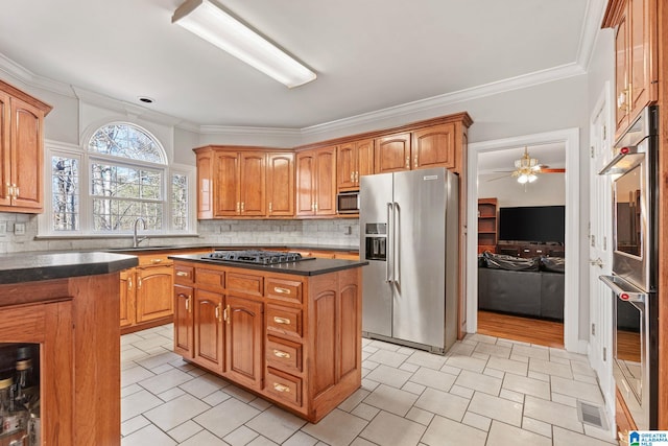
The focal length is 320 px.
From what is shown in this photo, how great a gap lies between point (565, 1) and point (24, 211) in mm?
4687

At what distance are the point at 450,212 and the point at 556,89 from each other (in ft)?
5.30

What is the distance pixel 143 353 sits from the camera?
9.88 feet

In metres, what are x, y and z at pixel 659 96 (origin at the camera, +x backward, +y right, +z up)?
(-1.12, 1.15, 0.45)

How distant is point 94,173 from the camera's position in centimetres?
385

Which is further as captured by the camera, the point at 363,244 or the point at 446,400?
the point at 363,244

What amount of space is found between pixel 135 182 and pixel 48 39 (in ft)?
6.37

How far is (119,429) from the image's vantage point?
3.47 feet

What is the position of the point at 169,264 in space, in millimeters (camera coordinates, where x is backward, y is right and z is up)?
(-3869, -2010, -510)

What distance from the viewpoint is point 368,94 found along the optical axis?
12.2ft

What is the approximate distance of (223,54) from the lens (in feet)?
9.42

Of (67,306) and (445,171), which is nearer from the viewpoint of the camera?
(67,306)

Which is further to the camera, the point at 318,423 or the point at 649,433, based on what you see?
the point at 318,423

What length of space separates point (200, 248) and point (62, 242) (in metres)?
1.43

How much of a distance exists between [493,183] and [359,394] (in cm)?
764

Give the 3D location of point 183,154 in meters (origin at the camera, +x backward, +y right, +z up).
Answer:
(-4.71, -2.25, 1.03)

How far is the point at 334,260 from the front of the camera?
2.39 metres

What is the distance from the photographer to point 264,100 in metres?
3.93

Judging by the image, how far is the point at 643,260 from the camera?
1209 mm

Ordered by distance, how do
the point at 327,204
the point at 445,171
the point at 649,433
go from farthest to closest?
the point at 327,204 > the point at 445,171 > the point at 649,433

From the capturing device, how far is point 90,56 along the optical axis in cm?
289

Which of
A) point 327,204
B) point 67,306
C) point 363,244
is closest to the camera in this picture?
point 67,306

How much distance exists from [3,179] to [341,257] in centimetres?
325
